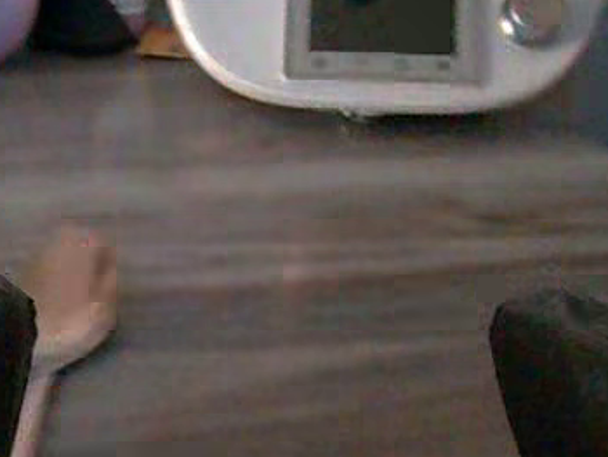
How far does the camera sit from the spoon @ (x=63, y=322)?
~22.8 centimeters.

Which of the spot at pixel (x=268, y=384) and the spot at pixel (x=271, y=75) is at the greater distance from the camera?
The spot at pixel (x=271, y=75).

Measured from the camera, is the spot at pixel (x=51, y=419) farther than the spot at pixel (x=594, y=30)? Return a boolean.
False

